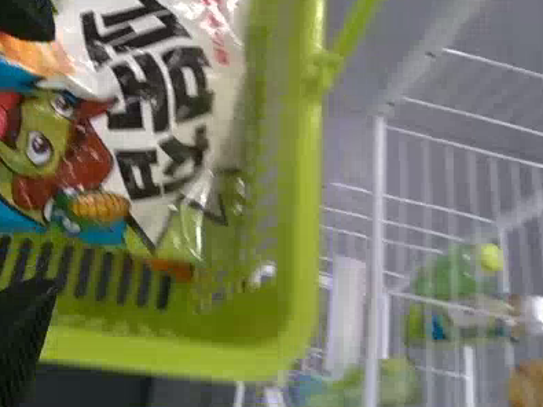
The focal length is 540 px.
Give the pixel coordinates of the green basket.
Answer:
(300, 242)

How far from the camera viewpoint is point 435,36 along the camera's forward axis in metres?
0.422

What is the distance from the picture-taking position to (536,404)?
433 mm

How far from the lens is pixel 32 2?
0.448 feet

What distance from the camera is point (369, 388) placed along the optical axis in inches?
16.86

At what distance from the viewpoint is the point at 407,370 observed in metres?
0.691

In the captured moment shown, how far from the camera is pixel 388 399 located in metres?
0.690

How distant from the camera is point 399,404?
27.39 inches
